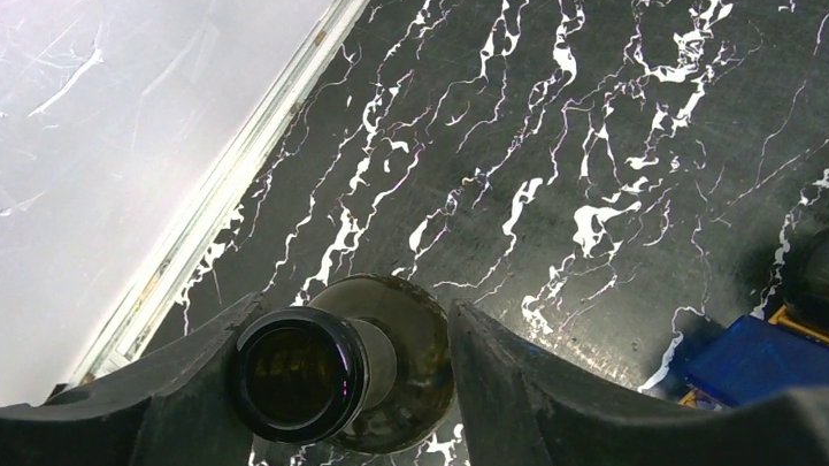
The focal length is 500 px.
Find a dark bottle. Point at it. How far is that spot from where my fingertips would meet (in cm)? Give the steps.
Where the fingertips would meet: pixel (356, 308), depth ≈ 14.9 cm
Dark bottle: pixel (342, 379), depth ≈ 10.2 cm
Forward = object depth - fingertip depth = 10.2 - 14.9 = -4.7 cm
Right of the fingertips ≈ -0.2 cm
Down from the fingertips ≈ 0.9 cm
Total distance = sqrt(forward^2 + right^2 + down^2) = sqrt((-4.7)^2 + (-0.2)^2 + 0.9^2) = 4.8 cm
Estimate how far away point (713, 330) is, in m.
0.35
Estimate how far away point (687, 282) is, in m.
0.36
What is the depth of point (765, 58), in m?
0.38
